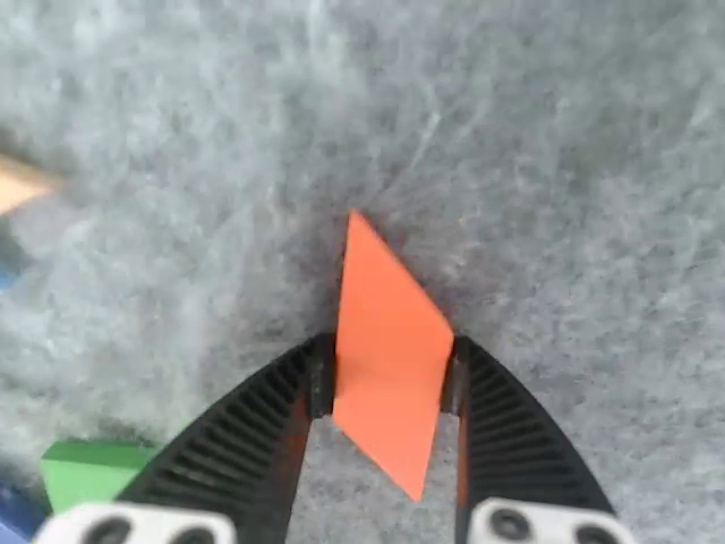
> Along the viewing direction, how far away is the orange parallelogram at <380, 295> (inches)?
4.3 inches
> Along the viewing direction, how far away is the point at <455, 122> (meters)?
0.104 meters
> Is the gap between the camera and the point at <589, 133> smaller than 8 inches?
yes
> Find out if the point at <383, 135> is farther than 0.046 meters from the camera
yes
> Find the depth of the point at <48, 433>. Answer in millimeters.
132 millimeters
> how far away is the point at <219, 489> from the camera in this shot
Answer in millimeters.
82 millimeters
